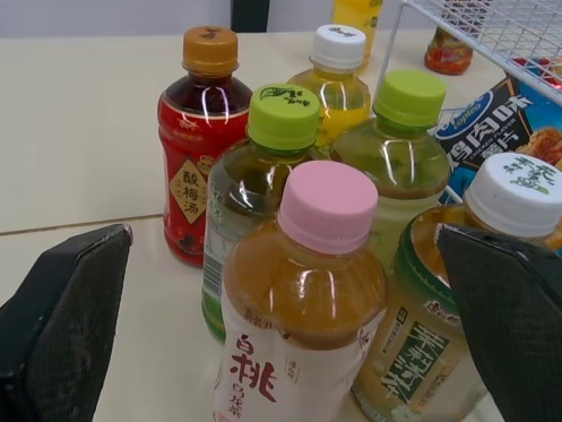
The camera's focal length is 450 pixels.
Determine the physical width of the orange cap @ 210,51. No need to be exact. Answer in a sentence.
Side to side, the width of the orange cap @ 210,51 is about 3 cm.
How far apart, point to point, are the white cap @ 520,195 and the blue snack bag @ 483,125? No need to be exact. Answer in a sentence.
The distance of the white cap @ 520,195 from the blue snack bag @ 483,125 is about 21 cm.
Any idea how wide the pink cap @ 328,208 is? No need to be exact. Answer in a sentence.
The real width of the pink cap @ 328,208 is roughly 3 cm.
